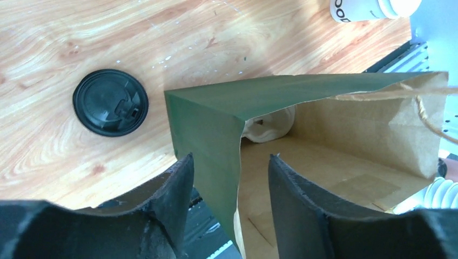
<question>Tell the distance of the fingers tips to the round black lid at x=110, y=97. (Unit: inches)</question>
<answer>9.8 in</answer>
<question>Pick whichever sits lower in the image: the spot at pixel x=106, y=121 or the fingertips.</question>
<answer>the fingertips</answer>
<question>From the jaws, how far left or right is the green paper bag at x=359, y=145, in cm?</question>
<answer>16.1 cm right</answer>
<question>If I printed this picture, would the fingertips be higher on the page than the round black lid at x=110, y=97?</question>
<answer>no</answer>
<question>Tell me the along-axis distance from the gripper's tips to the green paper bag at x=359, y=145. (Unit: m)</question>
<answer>0.090 m</answer>
